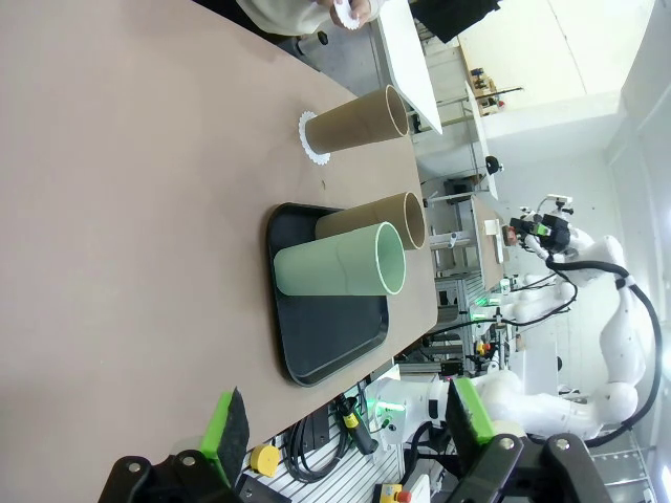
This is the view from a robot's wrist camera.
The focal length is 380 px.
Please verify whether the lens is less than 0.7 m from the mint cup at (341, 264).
yes

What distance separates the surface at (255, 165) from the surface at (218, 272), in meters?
Best guess: 0.164 m.

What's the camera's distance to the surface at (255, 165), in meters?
I'd say 0.499 m.

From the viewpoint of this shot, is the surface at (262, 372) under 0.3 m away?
no

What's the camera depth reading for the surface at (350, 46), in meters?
Maybe 2.851 m.

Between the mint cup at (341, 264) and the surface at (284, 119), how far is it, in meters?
Close to 0.277 m.

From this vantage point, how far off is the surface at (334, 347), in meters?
Roughly 0.603 m.

